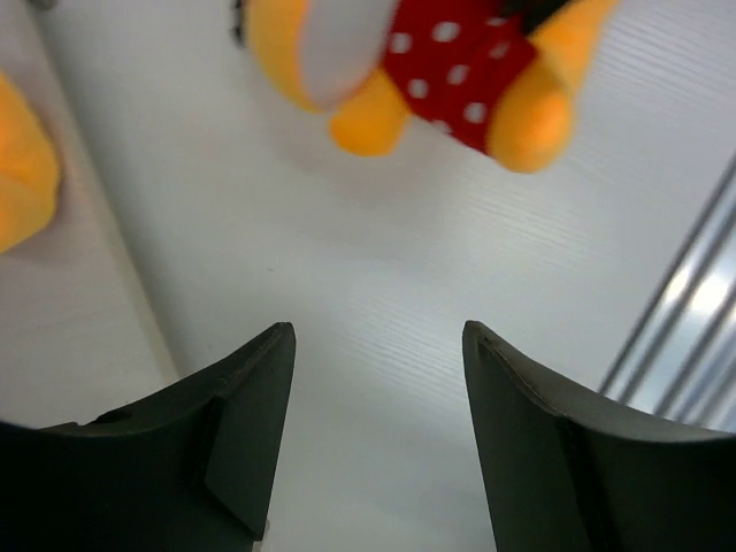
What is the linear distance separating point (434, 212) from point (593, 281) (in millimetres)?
128

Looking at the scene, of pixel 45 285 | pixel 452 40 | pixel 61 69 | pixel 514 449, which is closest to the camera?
pixel 514 449

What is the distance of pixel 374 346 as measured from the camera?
35.8cm

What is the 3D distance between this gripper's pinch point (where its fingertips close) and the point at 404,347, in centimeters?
21.1

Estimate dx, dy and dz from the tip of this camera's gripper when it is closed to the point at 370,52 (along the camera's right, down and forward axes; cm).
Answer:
(-0.2, -11.9, 4.9)

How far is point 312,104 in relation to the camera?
21.5cm

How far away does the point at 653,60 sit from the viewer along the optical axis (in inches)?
11.40

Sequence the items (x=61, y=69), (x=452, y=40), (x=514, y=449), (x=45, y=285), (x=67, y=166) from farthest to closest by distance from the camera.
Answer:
(x=61, y=69) → (x=45, y=285) → (x=67, y=166) → (x=452, y=40) → (x=514, y=449)

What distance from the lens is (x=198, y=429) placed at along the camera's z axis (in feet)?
0.242

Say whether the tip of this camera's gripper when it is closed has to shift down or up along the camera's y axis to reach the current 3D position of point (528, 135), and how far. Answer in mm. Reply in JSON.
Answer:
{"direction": "up", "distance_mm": 73}

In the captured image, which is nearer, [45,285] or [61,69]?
[45,285]

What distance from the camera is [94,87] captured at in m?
0.329

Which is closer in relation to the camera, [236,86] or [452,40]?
[452,40]

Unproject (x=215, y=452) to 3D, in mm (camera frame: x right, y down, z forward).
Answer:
(-29, 32, 81)

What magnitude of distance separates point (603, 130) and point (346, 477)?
1.117 feet

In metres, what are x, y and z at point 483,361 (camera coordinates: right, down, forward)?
(0.029, 0.023, 0.119)

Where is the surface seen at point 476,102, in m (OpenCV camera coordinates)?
(0.042, -0.070, 0.181)

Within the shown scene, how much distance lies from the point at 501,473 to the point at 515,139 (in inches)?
4.86

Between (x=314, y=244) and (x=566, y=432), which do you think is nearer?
(x=566, y=432)

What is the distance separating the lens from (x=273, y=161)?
1.081ft

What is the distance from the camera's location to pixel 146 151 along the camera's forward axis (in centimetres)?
33.7

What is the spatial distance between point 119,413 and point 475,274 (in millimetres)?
286

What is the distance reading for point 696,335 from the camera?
1.082 feet

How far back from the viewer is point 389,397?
1.207ft

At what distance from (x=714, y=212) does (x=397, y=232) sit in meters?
0.221

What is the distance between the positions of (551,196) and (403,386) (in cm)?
18.5

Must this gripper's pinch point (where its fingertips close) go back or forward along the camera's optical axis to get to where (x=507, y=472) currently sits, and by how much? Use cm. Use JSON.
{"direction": "back", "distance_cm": 5.0}
